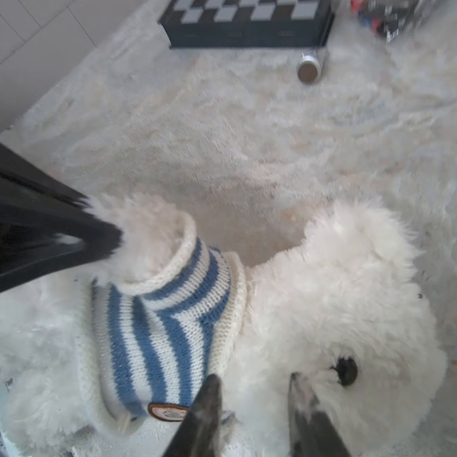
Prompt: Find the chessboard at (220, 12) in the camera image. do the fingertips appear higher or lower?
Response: In the camera image, the fingertips appear lower than the chessboard at (220, 12).

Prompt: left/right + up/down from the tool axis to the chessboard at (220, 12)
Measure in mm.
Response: The move is 36 mm left and 178 mm up.

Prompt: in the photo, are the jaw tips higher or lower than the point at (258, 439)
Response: In the photo, the jaw tips appear higher than the point at (258, 439).

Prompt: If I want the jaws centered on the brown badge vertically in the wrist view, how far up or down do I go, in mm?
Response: Roughly 63 mm down.

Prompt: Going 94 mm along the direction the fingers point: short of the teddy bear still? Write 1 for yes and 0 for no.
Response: 0

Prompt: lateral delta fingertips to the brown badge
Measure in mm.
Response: About 50 mm left.

